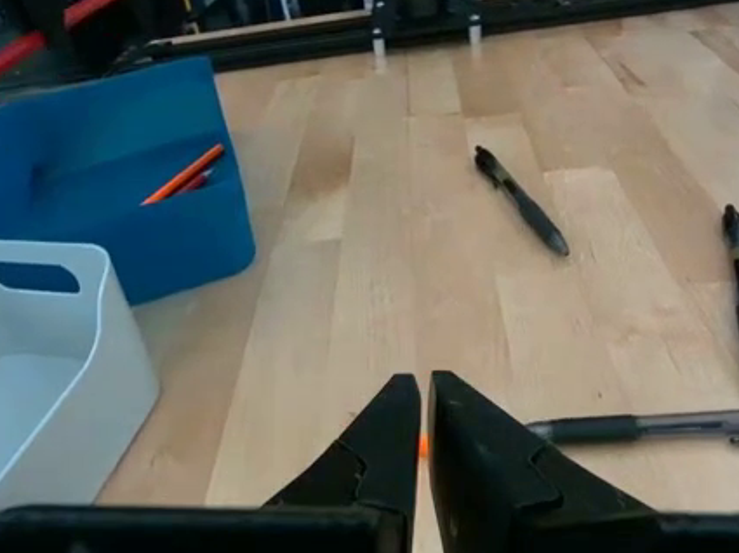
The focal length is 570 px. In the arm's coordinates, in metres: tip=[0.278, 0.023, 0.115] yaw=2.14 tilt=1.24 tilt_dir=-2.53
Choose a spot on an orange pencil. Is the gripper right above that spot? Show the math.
Orange pencil: at (202, 164)
Spot straight below the gripper: below the picture
Offset right in the picture ≈ -0.166 m
Offset up in the picture ≈ 0.357 m
Picture right, in the arm's axes = (cos(yaw), sin(yaw)) = (cos(2.14), sin(2.14)) = (-0.539, 0.842)
Picture up, in the arm's axes = (-sin(yaw), cos(yaw)) = (-0.842, -0.539)
Move = offset right × picture right + offset up × picture up = -0.166 × (-0.539, 0.842) + 0.357 × (-0.842, -0.539) = (-0.211, -0.332) m
Target = tip + move = (0.278, 0.023) + (-0.211, -0.332) = (0.067, -0.309) m
Distance to move = √((-0.211)² + (-0.332)²) = 0.393 m
Lined up (within 0.02 m)? 0.393 ≥ 0.02, so no
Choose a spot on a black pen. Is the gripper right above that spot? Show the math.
Black pen: at (534, 216)
Spot straight below the gripper: below the picture
Offset right in the picture ≈ 0.076 m
Offset up in the picture ≈ 0.232 m
Picture right, in the arm's axes = (cos(yaw), sin(yaw)) = (cos(2.14), sin(2.14)) = (-0.539, 0.842)
Picture up, in the arm's axes = (-sin(yaw), cos(yaw)) = (-0.842, -0.539)
Move = offset right × picture right + offset up × picture up = 0.076 × (-0.539, 0.842) + 0.232 × (-0.842, -0.539) = (-0.236, -0.061) m
Target = tip + move = (0.278, 0.023) + (-0.236, -0.061) = (0.042, -0.038) m
Distance to move = √((-0.236)² + (-0.061)²) = 0.244 m
Lined up (within 0.02 m)? 0.244 ≥ 0.02, so no
